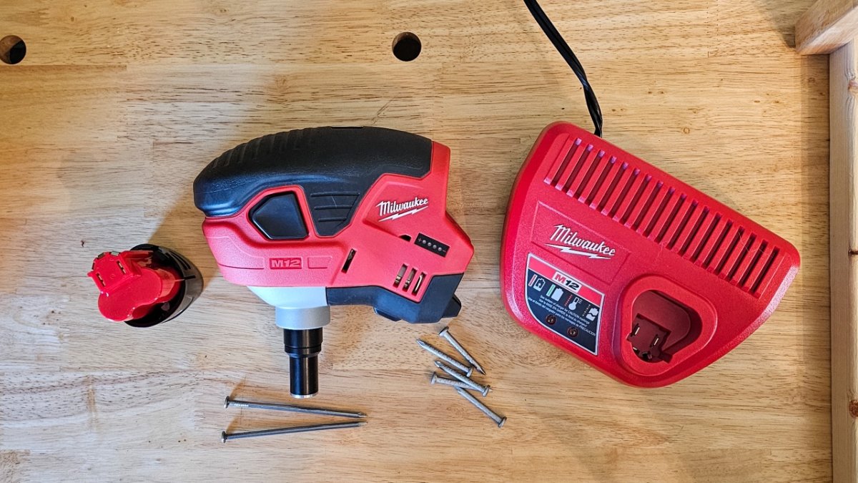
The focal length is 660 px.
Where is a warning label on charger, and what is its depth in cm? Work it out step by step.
Position in the image: (563, 303)
Opposite edges: (528, 255), (598, 340)
Size in the image = sqrt((598 - 528)**2 + (340 - 255)**2) = 110 px
Actual size ~ 6.3 cm
Depth = focal length * actual size / size in the image = 660 * 6.3 / 110 = 37.8 cm
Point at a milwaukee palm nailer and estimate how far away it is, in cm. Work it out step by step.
Position in the image: (335, 230)
Opposite edges: (196, 205), (472, 248)
Size in the image = sqrt((472 - 196)**2 + (248 - 205)**2) = 279 px
Actual size ~ 15.1 cm
Depth = focal length * actual size / size in the image = 660 * 15.1 / 279 = 35.7 cm
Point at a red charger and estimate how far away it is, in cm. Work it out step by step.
Position in the image: (634, 262)
Opposite edges: (510, 203), (763, 321)
Size in the image = sqrt((763 - 510)**2 + (321 - 203)**2) = 279 px
Actual size ~ 15.6 cm
Depth = focal length * actual size / size in the image = 660 * 15.6 / 279 = 36.9 cm
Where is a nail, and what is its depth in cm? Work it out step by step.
Position in the image: (290, 408)
Opposite edges: (223, 403), (365, 415)
Size in the image = sqrt((365 - 223)**2 + (415 - 403)**2) = 143 px
Actual size ~ 9.0 cm
Depth = focal length * actual size / size in the image = 660 * 9.0 / 143 = 41.5 cm
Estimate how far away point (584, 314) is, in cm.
37.4
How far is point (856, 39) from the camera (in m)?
0.38
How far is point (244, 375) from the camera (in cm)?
41.6
